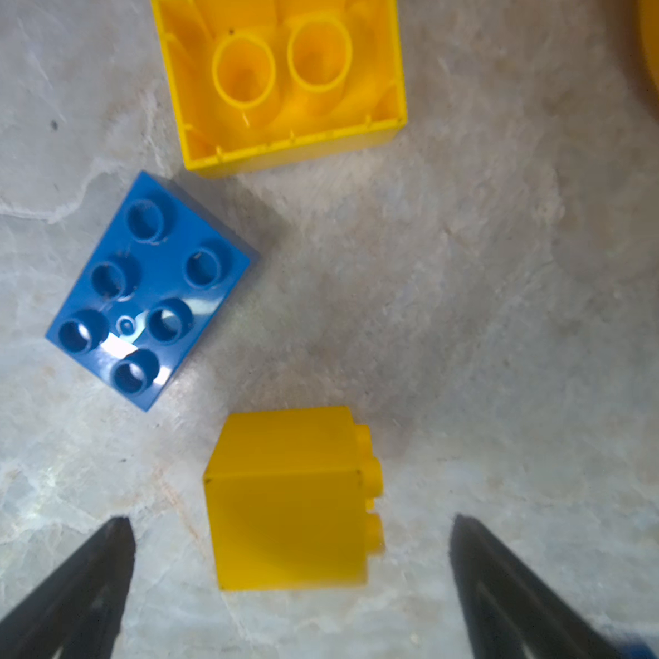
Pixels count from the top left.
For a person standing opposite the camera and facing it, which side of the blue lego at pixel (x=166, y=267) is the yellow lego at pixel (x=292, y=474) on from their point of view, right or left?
left
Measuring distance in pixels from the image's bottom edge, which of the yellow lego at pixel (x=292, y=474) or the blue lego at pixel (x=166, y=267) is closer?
the yellow lego
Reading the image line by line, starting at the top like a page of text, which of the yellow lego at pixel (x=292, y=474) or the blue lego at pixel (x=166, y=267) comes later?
the yellow lego
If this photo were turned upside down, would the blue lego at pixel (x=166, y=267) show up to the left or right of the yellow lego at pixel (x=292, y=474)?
right
